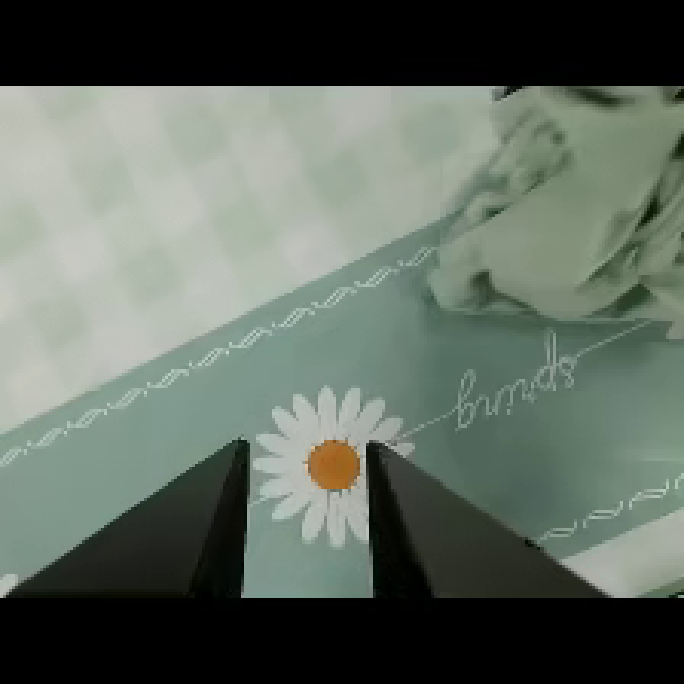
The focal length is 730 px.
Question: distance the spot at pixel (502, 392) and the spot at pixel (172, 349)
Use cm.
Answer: Measured in 3D, the distance from the spot at pixel (502, 392) to the spot at pixel (172, 349) is 24.6 cm.

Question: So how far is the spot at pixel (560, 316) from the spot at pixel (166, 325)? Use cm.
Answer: The spot at pixel (166, 325) lies at a distance from the spot at pixel (560, 316) of about 28.8 cm.

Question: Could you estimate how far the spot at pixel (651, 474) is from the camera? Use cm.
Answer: As far as I can tell, the spot at pixel (651, 474) is 52.4 cm from the camera.

